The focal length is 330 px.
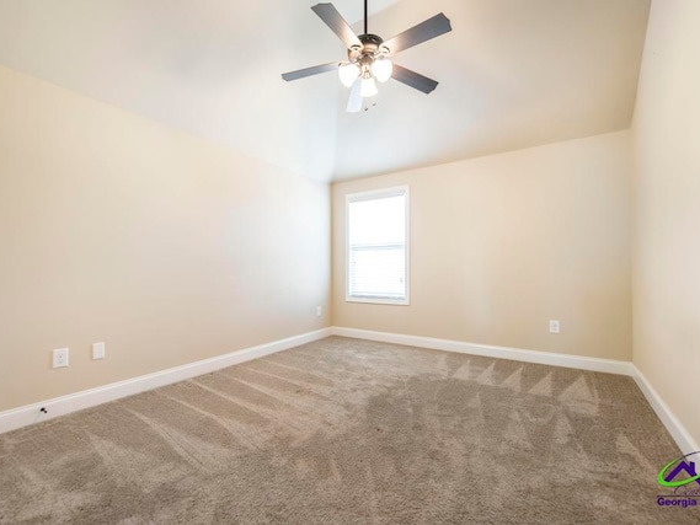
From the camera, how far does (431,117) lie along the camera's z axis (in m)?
3.48

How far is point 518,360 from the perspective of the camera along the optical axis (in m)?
3.57

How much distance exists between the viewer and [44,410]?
212 centimetres

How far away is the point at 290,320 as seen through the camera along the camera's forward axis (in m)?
4.13

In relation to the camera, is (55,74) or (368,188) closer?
(55,74)

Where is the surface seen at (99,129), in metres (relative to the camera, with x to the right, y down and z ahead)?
(-1.87, -0.99, 2.41)

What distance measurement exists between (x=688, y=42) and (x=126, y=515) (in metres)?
3.45

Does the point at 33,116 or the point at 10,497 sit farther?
the point at 33,116

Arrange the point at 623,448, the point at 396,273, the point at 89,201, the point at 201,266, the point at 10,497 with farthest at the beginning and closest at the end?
the point at 396,273 > the point at 201,266 > the point at 89,201 > the point at 623,448 > the point at 10,497

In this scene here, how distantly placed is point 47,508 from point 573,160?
4511 millimetres

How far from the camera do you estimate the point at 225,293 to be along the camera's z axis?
3336 millimetres

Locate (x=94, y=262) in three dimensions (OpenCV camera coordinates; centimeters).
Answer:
(-189, 0, 238)

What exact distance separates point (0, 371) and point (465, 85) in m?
4.11

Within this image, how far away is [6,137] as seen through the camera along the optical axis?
2.00 metres

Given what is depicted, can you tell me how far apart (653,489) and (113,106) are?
13.1 feet

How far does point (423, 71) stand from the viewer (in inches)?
119

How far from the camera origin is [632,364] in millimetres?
3065

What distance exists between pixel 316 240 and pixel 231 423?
9.26ft

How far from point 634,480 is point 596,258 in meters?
2.18

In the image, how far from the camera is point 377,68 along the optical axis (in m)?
2.11

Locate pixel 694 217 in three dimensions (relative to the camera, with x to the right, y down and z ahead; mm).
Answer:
(1702, -225, 1710)

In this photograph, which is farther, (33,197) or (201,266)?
(201,266)

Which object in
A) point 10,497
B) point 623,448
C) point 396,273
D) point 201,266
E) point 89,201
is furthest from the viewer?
point 396,273
